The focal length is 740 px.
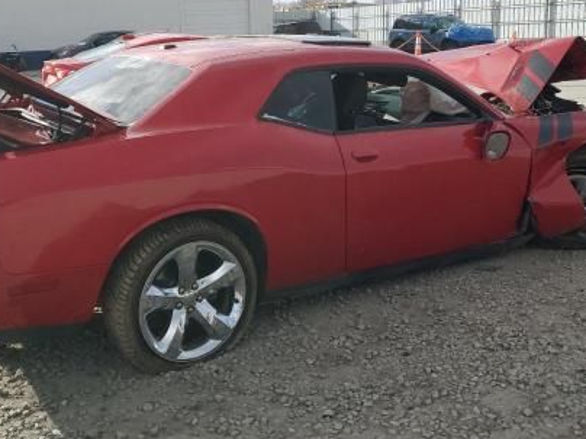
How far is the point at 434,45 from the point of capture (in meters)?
26.2

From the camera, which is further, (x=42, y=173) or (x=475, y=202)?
(x=475, y=202)

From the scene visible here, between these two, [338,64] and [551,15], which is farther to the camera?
[551,15]

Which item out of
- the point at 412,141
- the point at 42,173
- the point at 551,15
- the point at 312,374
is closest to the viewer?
the point at 42,173

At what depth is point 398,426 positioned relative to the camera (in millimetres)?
3029

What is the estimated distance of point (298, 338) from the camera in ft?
12.4

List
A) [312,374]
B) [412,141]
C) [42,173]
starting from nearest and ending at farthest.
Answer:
[42,173]
[312,374]
[412,141]

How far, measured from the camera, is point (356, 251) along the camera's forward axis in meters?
3.91

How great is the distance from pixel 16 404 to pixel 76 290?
0.58 m

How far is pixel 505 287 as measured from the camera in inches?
176

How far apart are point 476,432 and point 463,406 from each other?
19cm

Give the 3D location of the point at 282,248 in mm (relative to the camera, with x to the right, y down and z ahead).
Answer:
(-54, 141, 3604)

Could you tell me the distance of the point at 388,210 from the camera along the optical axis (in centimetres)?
396

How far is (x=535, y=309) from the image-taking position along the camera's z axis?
4.16m

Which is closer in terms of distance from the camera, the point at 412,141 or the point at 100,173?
the point at 100,173

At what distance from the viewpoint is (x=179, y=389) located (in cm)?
326

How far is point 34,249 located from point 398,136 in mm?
2034

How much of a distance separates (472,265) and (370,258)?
3.58 feet

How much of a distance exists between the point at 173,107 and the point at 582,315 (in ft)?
8.04

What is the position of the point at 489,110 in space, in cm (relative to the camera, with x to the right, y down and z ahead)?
(115, -64, 441)

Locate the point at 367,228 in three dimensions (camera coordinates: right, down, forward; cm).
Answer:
(39, 4, 391)

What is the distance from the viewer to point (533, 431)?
3021mm

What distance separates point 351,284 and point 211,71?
1.38 metres
